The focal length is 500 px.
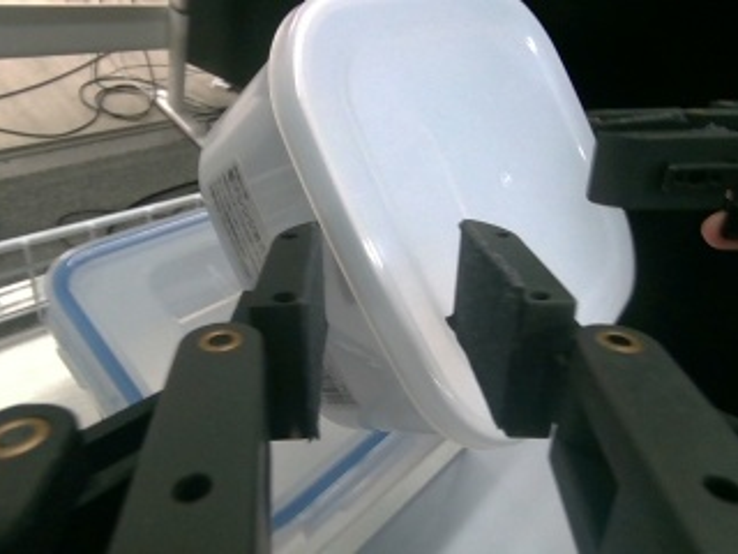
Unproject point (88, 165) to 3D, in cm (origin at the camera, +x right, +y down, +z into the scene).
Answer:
(-87.9, -35.1, 154.2)

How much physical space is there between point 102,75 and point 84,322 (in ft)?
6.958

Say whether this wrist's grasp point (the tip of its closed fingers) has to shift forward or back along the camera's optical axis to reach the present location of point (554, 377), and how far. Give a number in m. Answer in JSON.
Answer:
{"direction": "back", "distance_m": 0.027}

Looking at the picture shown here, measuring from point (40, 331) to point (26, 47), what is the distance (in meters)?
1.563

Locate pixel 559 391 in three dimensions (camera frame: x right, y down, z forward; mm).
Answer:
(32, 19, 84)

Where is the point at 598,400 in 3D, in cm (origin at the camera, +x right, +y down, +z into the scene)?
(3.1, 1.7, 6.8)

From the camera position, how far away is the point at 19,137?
1.521m

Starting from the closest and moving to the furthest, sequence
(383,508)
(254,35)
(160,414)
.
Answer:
(160,414) < (383,508) < (254,35)

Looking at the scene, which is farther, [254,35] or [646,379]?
[254,35]

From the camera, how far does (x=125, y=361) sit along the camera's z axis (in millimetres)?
154

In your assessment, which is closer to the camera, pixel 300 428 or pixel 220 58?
pixel 300 428

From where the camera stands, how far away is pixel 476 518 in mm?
440

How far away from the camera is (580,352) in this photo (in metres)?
0.075

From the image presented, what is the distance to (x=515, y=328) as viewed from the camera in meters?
0.083

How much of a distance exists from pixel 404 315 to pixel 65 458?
92 mm

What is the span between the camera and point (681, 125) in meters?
0.182

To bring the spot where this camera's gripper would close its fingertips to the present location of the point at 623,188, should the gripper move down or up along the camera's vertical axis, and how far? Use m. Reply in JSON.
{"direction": "up", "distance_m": 0.031}

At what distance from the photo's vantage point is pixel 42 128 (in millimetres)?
1583

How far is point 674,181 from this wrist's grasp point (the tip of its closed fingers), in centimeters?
10.4

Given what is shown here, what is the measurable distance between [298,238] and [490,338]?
4.4 centimetres

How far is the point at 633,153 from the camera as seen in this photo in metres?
0.156

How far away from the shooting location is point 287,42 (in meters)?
0.142

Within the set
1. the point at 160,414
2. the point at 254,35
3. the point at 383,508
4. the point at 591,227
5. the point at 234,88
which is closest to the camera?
the point at 160,414

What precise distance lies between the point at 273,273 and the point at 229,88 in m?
2.238

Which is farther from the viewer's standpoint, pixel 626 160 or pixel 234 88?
pixel 234 88

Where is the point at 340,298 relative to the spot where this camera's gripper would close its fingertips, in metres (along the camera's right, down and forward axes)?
(-0.015, 0.004, 0.025)
